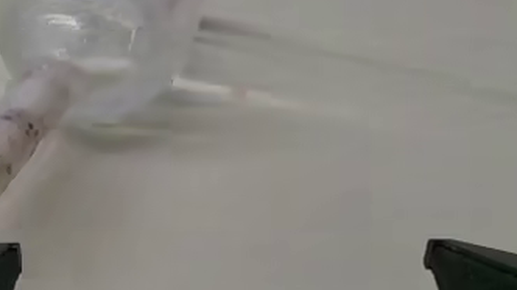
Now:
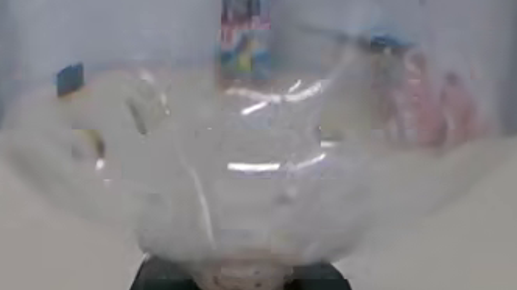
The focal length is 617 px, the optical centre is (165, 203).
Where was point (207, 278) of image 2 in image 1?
moved
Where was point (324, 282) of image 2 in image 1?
on the gripper
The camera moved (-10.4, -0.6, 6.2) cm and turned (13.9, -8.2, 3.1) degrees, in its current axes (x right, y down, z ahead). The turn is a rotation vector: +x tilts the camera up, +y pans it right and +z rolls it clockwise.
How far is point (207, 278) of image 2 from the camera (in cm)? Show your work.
Match in image 1: it moved, so can't triangulate
Depth ≈ 7.5 cm
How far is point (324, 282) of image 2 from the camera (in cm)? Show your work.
Match in image 1: it moves with the camera, so can't triangulate
Depth ≈ 7.6 cm
